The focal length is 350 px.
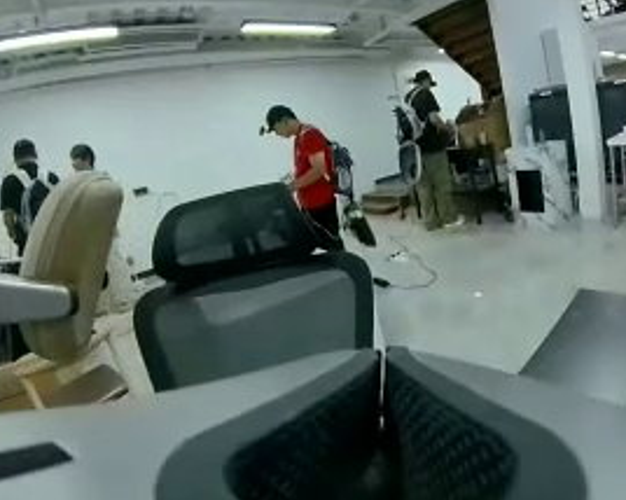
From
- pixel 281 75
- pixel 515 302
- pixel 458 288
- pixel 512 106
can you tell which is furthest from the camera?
pixel 281 75

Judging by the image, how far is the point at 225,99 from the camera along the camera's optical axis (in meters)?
4.553

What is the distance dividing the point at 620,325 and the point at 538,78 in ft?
14.460

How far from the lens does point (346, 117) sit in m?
5.267

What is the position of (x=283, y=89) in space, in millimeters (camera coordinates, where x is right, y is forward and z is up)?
(-488, 4829, 2290)

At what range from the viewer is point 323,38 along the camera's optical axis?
4687mm

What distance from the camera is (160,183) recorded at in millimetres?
4441

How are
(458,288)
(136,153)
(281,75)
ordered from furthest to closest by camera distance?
(281,75)
(136,153)
(458,288)

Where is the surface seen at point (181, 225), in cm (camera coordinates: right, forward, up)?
(-29.0, 78.0, 4.8)

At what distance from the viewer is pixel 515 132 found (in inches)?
135.53

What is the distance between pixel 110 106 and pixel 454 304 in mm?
4426

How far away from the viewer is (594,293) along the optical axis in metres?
0.612

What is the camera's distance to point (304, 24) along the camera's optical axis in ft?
11.719

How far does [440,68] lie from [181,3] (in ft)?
13.566

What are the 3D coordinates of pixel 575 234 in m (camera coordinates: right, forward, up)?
(2.273, 2.565, 0.051)

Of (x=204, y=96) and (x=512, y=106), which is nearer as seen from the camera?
(x=512, y=106)

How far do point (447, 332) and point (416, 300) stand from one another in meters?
0.489

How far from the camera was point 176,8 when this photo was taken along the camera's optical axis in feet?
10.571

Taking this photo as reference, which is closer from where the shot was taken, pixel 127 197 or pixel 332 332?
pixel 332 332

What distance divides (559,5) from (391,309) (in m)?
3.180

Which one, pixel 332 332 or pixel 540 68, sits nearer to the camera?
pixel 332 332

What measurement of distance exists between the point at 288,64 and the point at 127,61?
221.3 cm

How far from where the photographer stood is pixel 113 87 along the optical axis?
13.030 feet
